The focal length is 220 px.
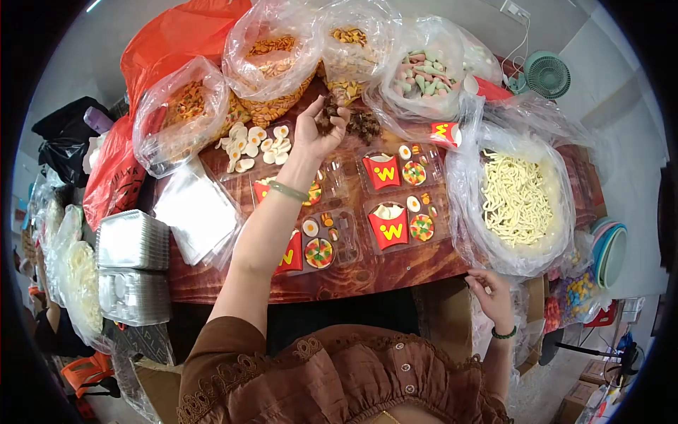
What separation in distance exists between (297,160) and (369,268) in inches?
9.94

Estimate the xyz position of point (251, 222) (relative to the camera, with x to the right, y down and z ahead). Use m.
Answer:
(-0.144, 0.009, 0.315)

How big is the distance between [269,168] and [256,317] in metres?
0.34

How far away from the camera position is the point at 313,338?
209 millimetres

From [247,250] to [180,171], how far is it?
1.149 feet

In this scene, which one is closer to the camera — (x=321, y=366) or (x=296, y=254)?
(x=321, y=366)

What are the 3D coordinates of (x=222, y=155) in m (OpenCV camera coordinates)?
(-0.304, -0.153, 0.463)

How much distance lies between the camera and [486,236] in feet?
1.40

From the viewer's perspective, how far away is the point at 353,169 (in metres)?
0.47

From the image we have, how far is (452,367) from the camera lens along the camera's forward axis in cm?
22.7

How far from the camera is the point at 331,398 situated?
0.481ft

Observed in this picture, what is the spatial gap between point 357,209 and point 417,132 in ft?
0.86

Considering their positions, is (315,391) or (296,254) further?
(296,254)

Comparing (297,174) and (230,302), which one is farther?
(297,174)

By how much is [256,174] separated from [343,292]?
0.32 meters

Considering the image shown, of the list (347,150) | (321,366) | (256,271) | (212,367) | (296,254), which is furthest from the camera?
(347,150)

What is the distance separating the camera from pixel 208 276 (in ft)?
1.35

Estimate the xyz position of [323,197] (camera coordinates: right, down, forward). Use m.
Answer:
(-0.044, -0.039, 0.447)

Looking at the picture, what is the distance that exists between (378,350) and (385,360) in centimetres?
1.8

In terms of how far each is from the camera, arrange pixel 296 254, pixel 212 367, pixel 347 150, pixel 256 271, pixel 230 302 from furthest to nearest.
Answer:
pixel 347 150, pixel 296 254, pixel 256 271, pixel 230 302, pixel 212 367

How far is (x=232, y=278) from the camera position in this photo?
28.2cm

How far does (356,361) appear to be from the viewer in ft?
0.69

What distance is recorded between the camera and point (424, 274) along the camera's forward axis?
434 millimetres
